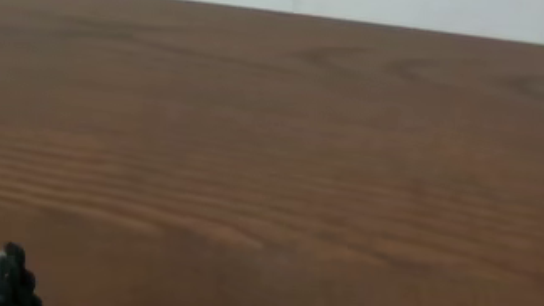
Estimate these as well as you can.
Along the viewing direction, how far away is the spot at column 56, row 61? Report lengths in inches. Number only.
19.4
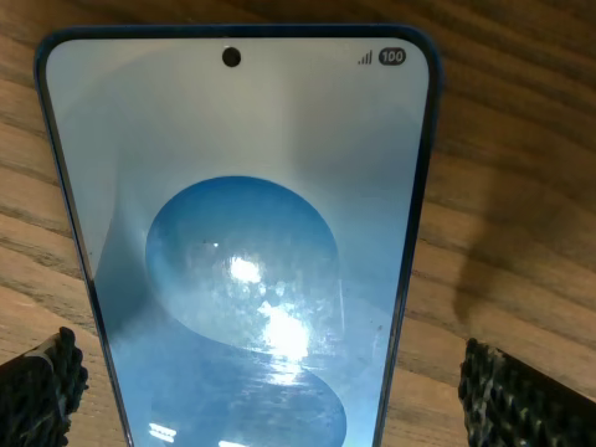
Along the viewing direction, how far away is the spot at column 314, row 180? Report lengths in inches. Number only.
3.2
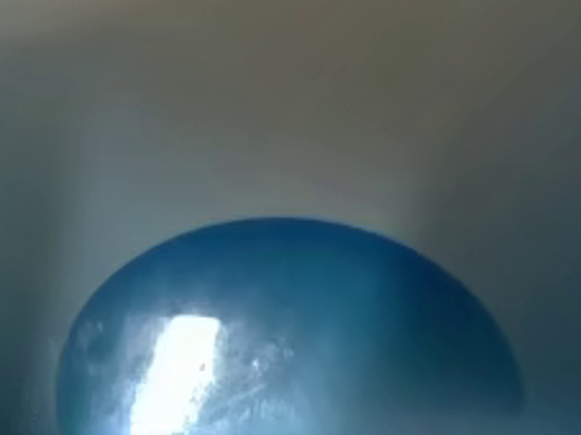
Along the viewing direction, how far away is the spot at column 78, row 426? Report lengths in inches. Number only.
3.2
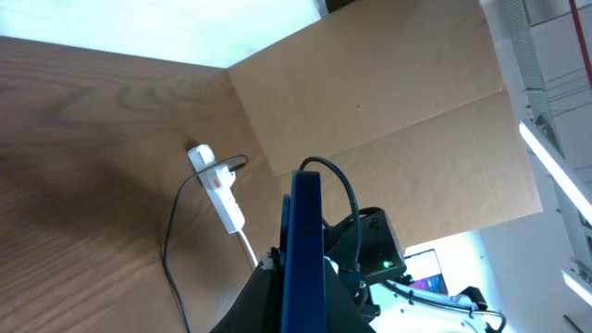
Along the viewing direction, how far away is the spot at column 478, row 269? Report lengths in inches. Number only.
137.8
